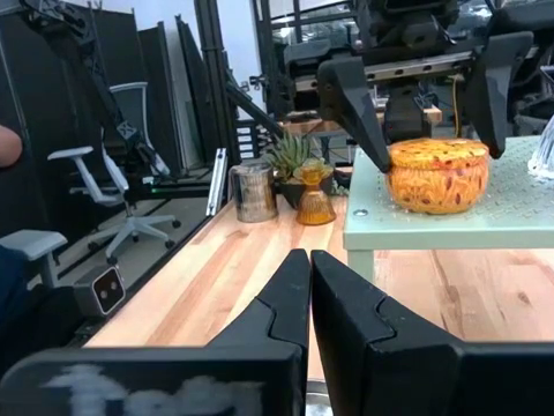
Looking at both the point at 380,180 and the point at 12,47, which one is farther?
the point at 12,47

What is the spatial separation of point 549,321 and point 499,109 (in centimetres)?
23.2

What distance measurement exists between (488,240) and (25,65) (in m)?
2.668

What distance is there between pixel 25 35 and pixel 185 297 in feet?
8.106

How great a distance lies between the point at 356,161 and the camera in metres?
0.376

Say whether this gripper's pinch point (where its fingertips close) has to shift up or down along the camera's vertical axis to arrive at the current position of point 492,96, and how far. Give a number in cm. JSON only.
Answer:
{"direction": "up", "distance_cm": 8.9}

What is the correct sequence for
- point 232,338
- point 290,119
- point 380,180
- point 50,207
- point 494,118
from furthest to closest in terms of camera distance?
point 50,207, point 290,119, point 380,180, point 494,118, point 232,338

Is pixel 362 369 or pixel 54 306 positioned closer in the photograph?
pixel 362 369

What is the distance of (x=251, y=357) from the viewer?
0.034 meters

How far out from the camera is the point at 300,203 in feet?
2.114

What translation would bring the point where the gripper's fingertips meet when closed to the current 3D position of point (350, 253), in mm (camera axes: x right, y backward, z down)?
(33, -118, 9)

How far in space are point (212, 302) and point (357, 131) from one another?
0.284m

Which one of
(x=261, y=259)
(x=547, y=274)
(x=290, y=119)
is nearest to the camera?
(x=547, y=274)

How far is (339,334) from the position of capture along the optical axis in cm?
7.7

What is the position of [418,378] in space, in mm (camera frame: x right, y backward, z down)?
(17, -45, 21)

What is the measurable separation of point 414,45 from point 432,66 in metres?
0.020

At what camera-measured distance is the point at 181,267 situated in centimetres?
53.6

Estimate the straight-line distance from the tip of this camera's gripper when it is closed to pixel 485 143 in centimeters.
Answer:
19.0

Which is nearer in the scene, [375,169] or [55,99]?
[375,169]

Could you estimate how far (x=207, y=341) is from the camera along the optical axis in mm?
377

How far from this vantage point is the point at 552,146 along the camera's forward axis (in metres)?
0.298

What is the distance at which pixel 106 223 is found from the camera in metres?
2.762

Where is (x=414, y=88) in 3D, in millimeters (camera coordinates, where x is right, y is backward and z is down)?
(106, -286, -92)

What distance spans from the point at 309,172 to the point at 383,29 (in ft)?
1.289

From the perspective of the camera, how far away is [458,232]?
0.682 ft

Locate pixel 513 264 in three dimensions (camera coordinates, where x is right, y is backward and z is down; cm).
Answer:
(28.1, -44.0, 6.7)

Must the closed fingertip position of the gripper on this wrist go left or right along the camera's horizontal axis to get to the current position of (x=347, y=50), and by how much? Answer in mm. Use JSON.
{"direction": "right", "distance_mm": 38}
